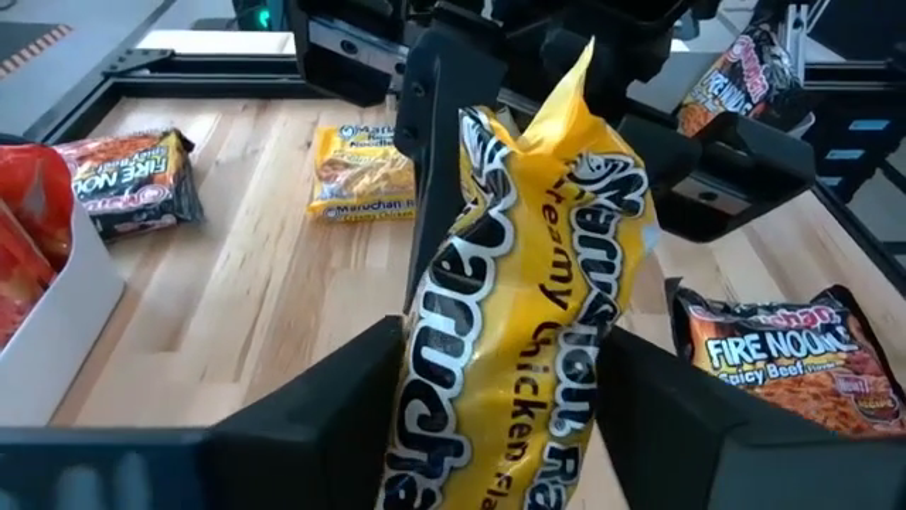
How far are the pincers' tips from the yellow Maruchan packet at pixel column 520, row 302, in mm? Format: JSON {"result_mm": 32}
